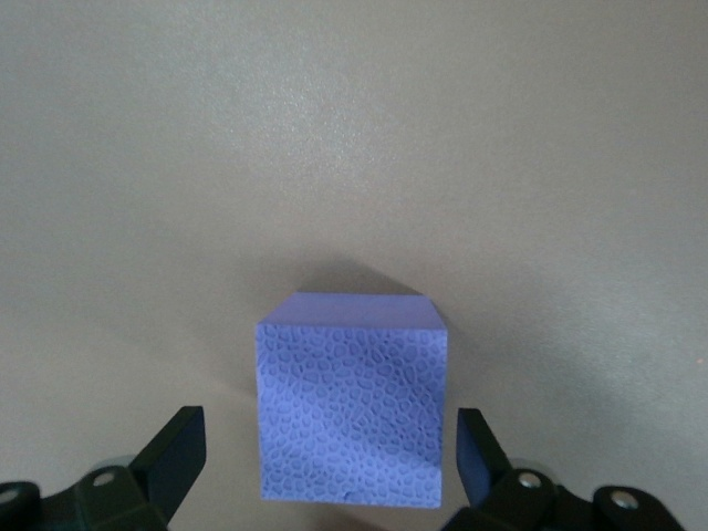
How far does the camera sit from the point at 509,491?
10.0 cm

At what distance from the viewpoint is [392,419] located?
13.7 cm

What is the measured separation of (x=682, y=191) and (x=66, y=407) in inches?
11.72

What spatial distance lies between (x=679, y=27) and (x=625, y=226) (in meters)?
0.081

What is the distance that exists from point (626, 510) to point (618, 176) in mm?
137

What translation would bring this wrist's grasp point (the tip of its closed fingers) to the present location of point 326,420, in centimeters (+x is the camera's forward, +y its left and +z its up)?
(-2.6, 0.0, 1.4)

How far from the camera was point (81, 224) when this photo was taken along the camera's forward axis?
0.196 metres

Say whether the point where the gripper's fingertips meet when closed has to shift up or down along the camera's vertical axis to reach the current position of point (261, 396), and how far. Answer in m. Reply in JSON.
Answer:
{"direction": "up", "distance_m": 0.021}

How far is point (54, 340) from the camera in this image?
0.668 ft

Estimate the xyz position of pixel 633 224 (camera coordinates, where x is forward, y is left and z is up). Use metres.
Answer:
(0.182, -0.118, 0.020)

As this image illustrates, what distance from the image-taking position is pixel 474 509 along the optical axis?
3.44 inches

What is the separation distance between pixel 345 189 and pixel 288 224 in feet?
0.097

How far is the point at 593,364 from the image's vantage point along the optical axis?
190mm

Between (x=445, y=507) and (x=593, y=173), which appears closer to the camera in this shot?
(x=593, y=173)

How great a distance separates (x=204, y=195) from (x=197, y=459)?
0.358 feet

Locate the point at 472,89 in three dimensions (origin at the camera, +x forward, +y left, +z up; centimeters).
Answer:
(17.9, -4.8, 7.6)

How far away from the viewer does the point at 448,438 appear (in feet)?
0.652

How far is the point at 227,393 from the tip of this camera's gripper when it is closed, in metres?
0.064

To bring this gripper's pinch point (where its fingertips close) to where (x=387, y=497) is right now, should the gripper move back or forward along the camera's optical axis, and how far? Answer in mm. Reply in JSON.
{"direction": "back", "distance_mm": 24}

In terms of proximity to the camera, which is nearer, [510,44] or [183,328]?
[510,44]

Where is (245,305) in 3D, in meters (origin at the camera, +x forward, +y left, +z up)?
(0.196, 0.051, -0.016)

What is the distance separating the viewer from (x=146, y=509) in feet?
0.286

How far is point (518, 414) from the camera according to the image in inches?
7.66

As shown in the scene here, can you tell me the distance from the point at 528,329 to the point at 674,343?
0.064m
